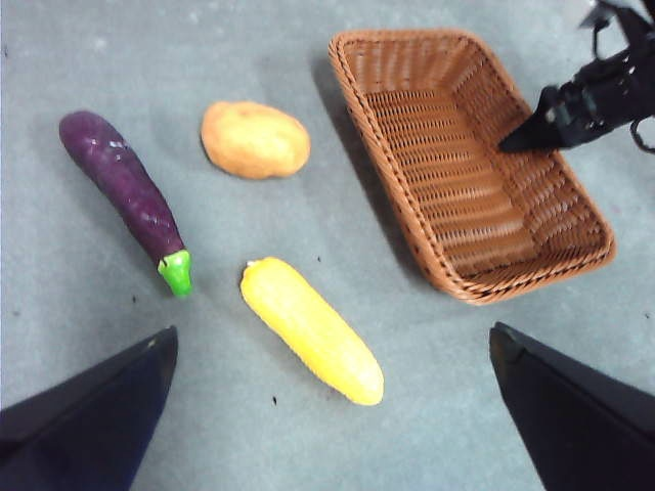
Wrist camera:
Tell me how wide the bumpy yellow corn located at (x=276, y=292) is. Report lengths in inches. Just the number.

1.6

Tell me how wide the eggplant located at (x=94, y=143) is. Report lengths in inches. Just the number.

1.3

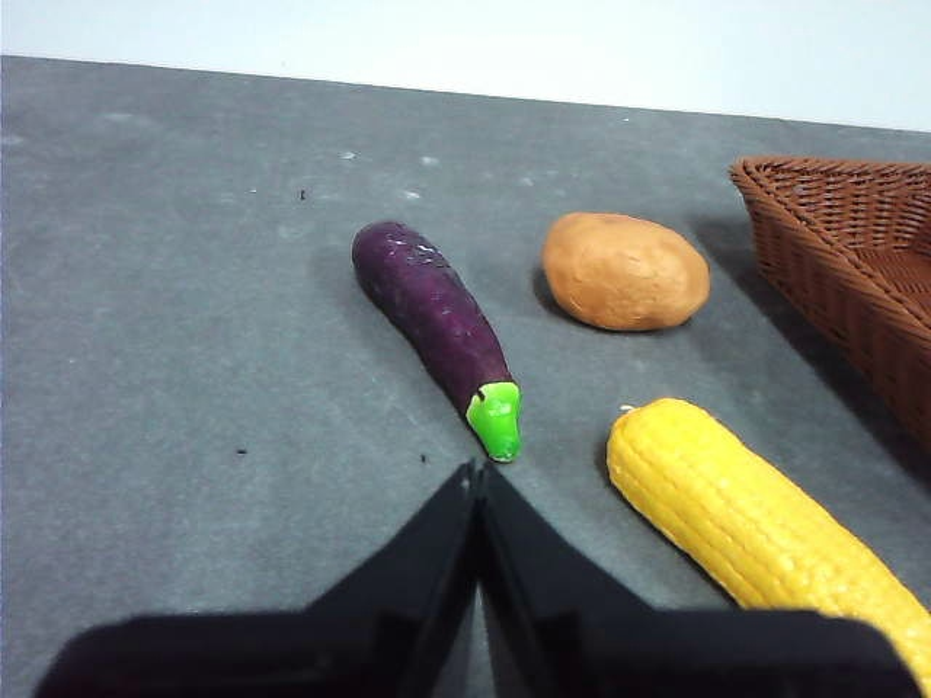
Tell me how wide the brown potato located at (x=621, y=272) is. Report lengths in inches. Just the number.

2.4

